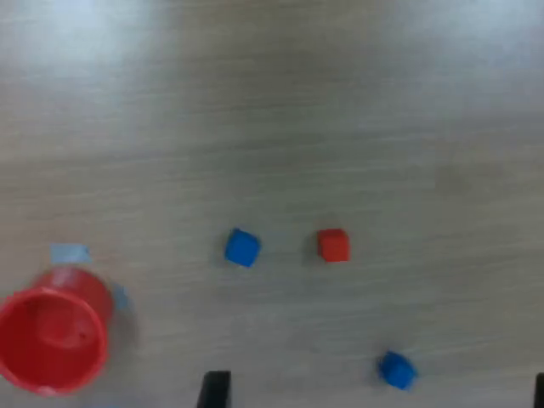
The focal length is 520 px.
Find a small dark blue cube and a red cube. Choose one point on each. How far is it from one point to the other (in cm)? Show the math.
Small dark blue cube: at (242, 250), depth ≈ 48.3 cm
Red cube: at (333, 241), depth ≈ 49.4 cm
Gap across the image ≈ 8.6 cm
Depth gap = 49.4 - 48.3 = 1.1 cm
Distance = sqrt(gap across the image^2 + depth gap^2) = sqrt(8.6^2 + 1.1^2) = 8.7 cm
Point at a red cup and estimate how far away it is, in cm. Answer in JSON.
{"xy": [53, 322], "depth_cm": 49.7}
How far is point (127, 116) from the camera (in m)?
0.47
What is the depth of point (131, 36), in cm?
45.5
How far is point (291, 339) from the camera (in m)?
0.54
